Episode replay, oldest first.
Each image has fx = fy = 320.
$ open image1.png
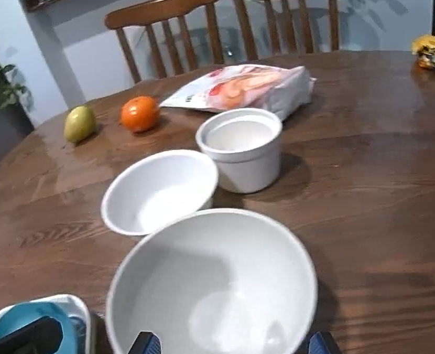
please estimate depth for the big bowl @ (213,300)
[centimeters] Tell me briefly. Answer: 24.4 cm or so.
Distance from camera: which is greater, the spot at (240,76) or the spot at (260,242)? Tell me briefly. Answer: It would be the spot at (240,76).
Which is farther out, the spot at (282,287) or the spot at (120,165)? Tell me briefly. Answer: The spot at (120,165) is deeper.
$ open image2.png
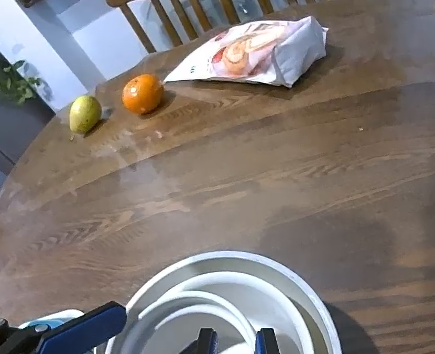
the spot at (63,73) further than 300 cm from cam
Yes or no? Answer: No.
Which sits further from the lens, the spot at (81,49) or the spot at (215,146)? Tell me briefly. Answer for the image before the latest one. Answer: The spot at (81,49) is further.
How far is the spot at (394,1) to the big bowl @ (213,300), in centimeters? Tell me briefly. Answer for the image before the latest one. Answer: 155.2 cm or so.
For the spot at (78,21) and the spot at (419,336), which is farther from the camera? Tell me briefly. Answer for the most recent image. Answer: The spot at (78,21) is deeper.
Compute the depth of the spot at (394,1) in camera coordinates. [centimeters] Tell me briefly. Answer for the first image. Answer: Roughly 118.1 cm from the viewpoint.
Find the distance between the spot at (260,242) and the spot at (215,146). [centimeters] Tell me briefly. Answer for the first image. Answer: Roughly 14.4 cm in a straight line.
